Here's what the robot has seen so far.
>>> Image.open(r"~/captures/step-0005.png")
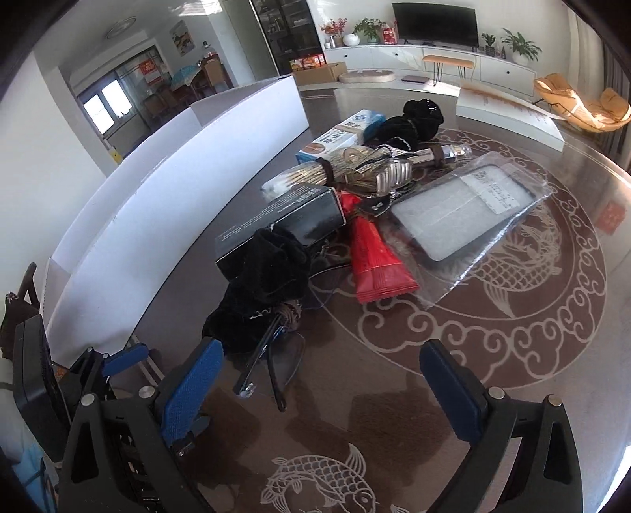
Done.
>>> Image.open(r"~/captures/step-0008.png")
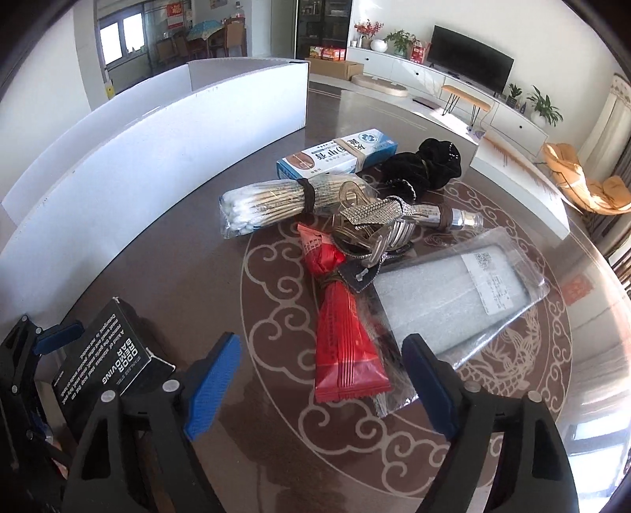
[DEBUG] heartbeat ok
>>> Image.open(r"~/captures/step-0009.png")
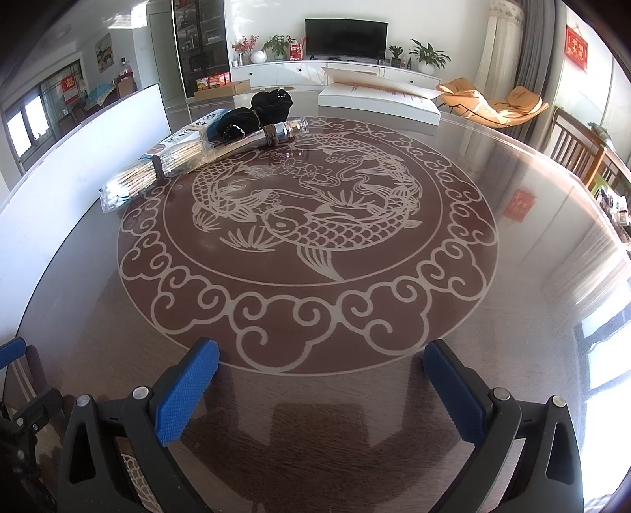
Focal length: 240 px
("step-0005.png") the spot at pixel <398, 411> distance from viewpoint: 4.9 inches
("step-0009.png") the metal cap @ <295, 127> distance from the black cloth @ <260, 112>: 2.7 inches
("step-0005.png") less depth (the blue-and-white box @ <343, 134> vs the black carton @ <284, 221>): The black carton
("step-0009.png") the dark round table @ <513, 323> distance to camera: 4.6 inches
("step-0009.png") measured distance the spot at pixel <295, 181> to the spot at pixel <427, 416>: 7.6 inches
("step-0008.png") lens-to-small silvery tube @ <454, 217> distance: 7.8 inches
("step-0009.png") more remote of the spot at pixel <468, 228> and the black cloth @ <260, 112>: The black cloth @ <260, 112>
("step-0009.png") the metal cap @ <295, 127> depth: 9.1 inches
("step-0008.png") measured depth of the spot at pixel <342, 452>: 4.6 inches
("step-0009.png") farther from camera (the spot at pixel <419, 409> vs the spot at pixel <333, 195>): The spot at pixel <333, 195>
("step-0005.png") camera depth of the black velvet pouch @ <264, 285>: 5.7 inches
